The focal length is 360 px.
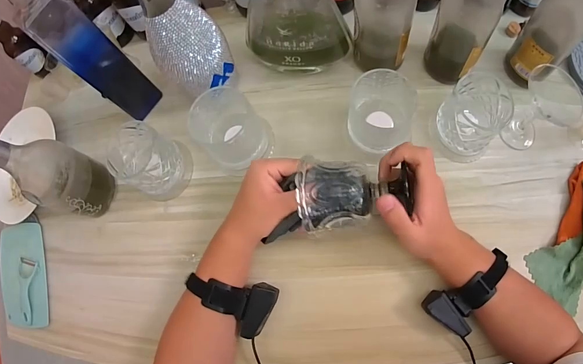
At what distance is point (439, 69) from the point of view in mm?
456

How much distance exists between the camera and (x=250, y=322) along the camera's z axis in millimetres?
407

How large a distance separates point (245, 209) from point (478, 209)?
302 millimetres

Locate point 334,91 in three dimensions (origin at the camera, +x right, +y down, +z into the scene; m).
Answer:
(0.061, -0.128, 0.495)

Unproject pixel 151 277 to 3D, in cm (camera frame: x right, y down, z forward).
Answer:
(-19.5, 13.1, 45.8)

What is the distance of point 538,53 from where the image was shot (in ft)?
1.202

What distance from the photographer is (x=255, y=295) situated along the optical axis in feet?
1.339

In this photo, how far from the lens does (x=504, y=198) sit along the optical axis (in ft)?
1.399

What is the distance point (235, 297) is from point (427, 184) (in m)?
0.252

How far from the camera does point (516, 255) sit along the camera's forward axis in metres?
0.404

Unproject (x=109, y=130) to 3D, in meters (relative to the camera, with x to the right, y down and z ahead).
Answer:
(-0.307, -0.087, 0.541)

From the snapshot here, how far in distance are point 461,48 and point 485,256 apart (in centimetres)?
26.0

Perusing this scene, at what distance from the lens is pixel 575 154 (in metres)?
0.427

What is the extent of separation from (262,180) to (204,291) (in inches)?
5.78

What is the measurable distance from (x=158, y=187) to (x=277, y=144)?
0.571 ft

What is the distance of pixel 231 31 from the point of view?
0.553 m

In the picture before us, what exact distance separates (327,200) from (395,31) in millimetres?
227

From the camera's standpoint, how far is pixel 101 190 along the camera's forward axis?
487mm
